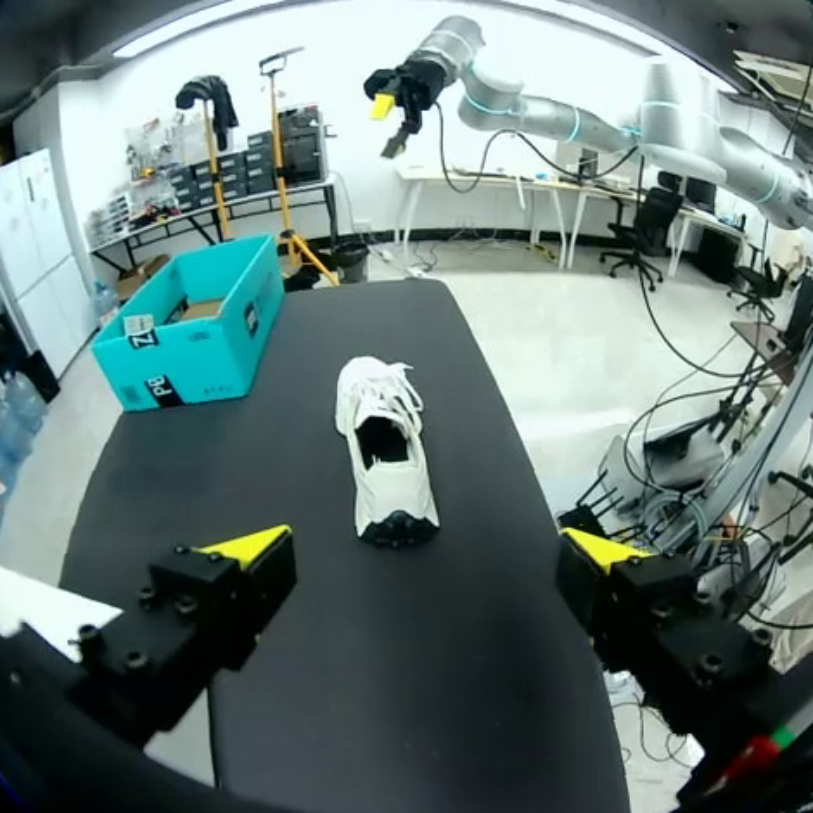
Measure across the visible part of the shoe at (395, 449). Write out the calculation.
Real span ≈ 7.5 cm
Opposite edges: (351, 456), (423, 446)
Span in pixels = √((423 - 351)² + (456 - 446)²) = 73 px
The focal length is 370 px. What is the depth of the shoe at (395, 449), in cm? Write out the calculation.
Distance from the camera = focal length · real span / span in pixels = 370 · 7.5 / 73 = 38.0 cm
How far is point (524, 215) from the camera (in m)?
3.099
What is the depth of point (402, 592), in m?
0.346
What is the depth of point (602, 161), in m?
2.558
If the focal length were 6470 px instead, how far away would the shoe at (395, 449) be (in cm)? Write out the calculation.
Distance from the camera = focal length · real span / span in pixels = 6470 · 7.5 / 73 = 664.7 cm
